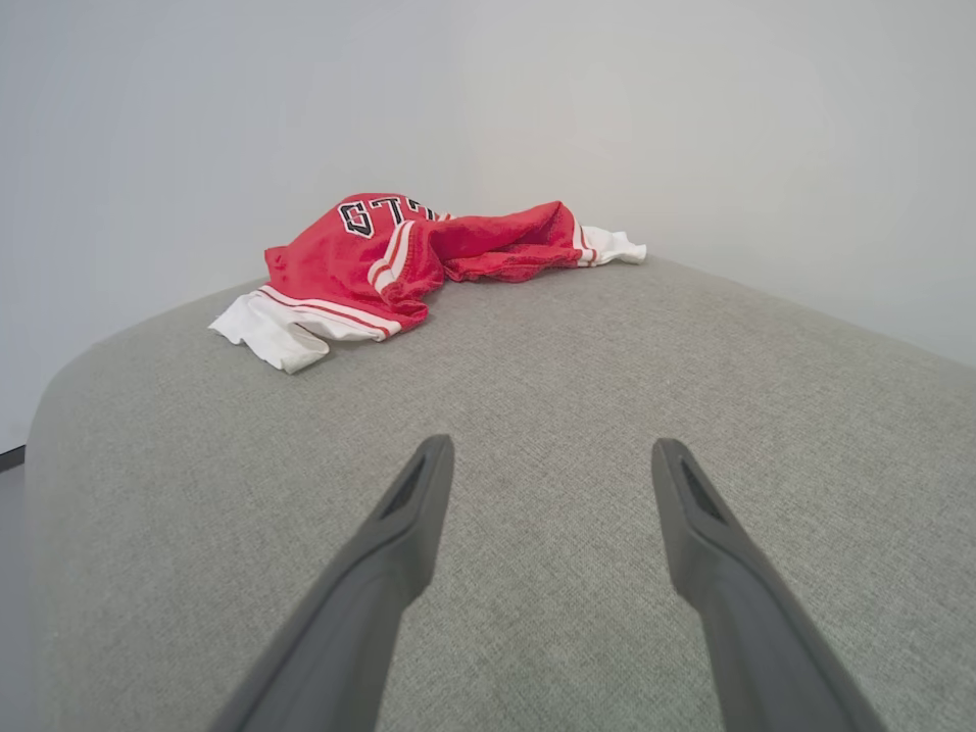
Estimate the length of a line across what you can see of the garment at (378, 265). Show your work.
Physical size ≈ 30.7 cm
Edge pixels: (217, 317), (564, 207)
Size in pixels = sqrt((564 - 217)^2 + (317 - 207)^2) = 364 px
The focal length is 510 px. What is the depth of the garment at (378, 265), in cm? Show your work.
Distance from the camera = focal length * physical size / size in pixels = 510 * 30.7 / 364 = 43.0 cm
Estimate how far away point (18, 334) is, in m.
0.78
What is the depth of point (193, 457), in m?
0.28
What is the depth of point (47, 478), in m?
0.30
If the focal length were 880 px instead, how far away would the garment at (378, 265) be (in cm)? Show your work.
Distance from the camera = focal length * physical size / size in pixels = 880 * 30.7 / 364 = 74.2 cm
